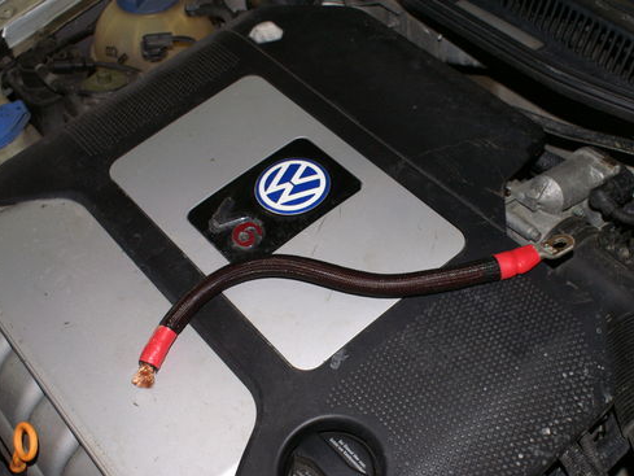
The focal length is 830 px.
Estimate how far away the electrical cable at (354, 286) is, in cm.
72.7
